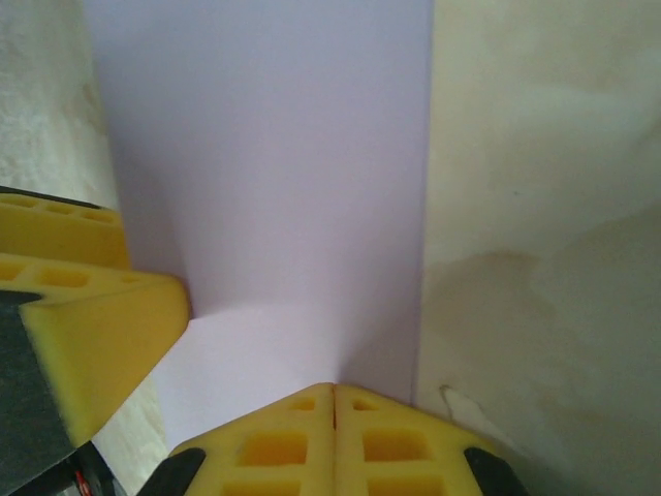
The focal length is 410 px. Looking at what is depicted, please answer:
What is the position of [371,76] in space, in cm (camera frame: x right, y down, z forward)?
(0.7, -2.9, 6.6)

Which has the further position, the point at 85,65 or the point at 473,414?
the point at 85,65

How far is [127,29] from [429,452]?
0.446ft

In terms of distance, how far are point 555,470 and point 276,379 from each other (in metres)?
0.067

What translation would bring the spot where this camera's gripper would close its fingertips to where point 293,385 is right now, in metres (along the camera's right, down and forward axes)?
(-0.010, -0.001, 0.010)

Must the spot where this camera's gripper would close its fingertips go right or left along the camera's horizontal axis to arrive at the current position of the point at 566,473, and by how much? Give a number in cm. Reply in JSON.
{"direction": "right", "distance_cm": 3.5}

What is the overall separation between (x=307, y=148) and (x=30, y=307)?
0.060 meters

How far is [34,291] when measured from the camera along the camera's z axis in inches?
3.22

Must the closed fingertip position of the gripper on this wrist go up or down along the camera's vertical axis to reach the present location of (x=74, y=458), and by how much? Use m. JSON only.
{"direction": "down", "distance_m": 0.158}

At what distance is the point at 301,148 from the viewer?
8.1cm

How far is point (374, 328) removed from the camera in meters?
0.080

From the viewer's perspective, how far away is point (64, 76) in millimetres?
176

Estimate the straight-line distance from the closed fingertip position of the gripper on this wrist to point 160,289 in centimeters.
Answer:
5.1

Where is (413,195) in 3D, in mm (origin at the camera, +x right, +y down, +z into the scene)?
(14, -9, 67)

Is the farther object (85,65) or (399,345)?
(85,65)

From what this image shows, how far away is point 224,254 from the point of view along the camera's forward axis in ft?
0.359

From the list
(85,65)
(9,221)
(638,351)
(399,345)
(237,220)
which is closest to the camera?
(638,351)

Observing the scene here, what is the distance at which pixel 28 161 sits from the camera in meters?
0.272

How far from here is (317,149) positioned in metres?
0.078

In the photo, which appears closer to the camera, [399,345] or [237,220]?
[399,345]

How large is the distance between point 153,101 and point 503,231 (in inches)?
4.18

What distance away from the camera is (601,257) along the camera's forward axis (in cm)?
5.0

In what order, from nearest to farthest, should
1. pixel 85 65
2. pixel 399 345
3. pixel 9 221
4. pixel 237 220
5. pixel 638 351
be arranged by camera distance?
1. pixel 638 351
2. pixel 399 345
3. pixel 237 220
4. pixel 9 221
5. pixel 85 65

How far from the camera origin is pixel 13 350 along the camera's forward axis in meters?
0.076

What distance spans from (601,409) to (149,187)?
0.428 feet

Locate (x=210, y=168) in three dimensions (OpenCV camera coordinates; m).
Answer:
(-0.031, -0.022, 0.105)

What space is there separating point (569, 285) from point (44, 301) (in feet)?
0.297
